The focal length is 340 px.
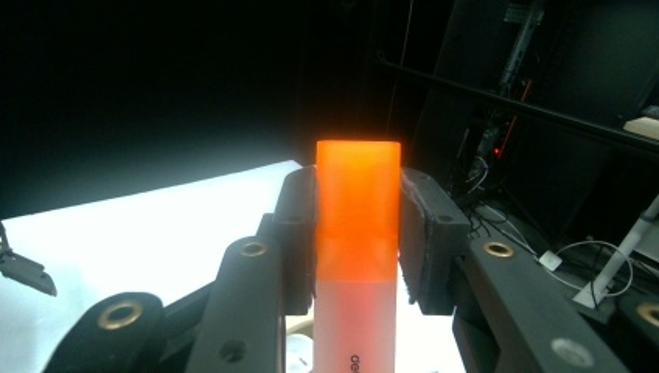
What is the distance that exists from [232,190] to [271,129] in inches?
28.26

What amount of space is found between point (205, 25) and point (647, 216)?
5.223ft

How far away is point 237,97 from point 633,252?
1569 millimetres

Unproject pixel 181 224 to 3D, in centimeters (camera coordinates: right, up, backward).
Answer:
(-18.5, -4.8, -42.2)

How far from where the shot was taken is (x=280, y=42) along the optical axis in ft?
3.61

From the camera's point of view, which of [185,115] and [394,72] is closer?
[185,115]

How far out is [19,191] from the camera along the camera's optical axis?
29.49 inches

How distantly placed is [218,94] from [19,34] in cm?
43.8

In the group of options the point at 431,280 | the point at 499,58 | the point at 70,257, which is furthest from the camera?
the point at 499,58

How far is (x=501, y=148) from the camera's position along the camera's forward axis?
1.80m

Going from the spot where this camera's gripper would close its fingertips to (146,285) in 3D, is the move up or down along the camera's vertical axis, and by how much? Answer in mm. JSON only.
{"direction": "down", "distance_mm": 92}

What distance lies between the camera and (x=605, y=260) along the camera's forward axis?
4.535 ft

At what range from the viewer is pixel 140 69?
82.8cm

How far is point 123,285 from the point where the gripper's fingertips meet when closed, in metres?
0.32

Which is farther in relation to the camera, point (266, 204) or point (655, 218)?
point (655, 218)

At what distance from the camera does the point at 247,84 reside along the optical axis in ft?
3.48

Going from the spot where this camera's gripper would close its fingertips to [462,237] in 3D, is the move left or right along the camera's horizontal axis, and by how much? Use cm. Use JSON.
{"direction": "right", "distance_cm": 1.9}

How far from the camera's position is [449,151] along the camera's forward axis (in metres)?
1.54

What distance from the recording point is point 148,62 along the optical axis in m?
0.84

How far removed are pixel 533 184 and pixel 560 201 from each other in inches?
6.70

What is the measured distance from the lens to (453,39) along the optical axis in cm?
122.1

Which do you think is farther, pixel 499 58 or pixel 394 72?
pixel 499 58

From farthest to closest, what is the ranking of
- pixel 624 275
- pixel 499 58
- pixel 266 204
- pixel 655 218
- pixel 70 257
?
1. pixel 499 58
2. pixel 624 275
3. pixel 655 218
4. pixel 266 204
5. pixel 70 257

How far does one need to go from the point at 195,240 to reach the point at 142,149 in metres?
0.63

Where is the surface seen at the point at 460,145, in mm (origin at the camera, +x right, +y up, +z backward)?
(608, 188, -1555)

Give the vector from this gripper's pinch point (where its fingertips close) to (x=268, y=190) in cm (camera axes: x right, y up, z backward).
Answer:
(-10.2, 0.0, -40.4)

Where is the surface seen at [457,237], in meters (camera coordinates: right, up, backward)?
(0.027, -0.011, -0.071)
